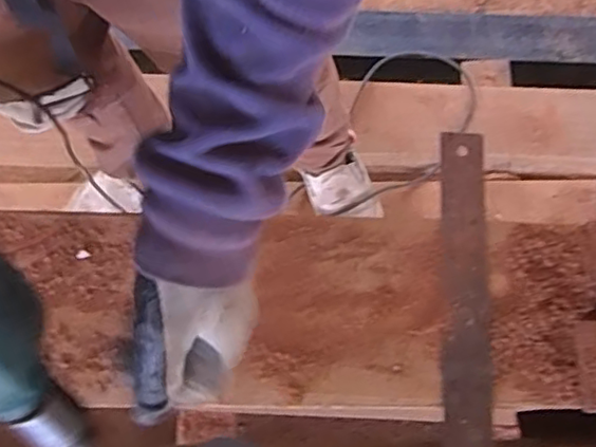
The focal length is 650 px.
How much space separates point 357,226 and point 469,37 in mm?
866

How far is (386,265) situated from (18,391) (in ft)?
0.941

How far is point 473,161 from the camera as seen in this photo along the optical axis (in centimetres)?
54.2

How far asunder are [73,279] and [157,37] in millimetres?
214

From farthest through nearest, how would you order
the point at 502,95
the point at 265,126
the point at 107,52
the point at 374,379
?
the point at 502,95 > the point at 107,52 > the point at 374,379 > the point at 265,126

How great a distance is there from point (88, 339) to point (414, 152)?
81.1cm

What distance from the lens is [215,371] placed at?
0.394 meters

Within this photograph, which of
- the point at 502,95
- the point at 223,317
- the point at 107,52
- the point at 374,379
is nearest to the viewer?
the point at 223,317

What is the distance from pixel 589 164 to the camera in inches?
47.13

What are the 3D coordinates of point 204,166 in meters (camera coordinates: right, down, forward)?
(-0.048, -0.029, 0.331)

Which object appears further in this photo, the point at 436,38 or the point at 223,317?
the point at 436,38

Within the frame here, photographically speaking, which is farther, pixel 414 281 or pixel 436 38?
pixel 436 38

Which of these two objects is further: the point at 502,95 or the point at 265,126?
the point at 502,95

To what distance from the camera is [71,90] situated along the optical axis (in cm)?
69.8

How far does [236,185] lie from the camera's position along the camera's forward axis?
1.082 ft

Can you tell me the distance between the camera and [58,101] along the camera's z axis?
0.702m

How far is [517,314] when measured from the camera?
509 mm

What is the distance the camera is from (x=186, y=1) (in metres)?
0.335

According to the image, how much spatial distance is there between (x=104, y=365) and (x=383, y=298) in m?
0.214

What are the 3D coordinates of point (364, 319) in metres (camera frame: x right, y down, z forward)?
(0.050, 0.073, 0.503)

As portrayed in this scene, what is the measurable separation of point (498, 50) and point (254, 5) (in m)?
1.063

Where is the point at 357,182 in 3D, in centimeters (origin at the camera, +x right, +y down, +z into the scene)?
(10.1, -7.1, 110.8)

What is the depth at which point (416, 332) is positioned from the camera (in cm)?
50.1
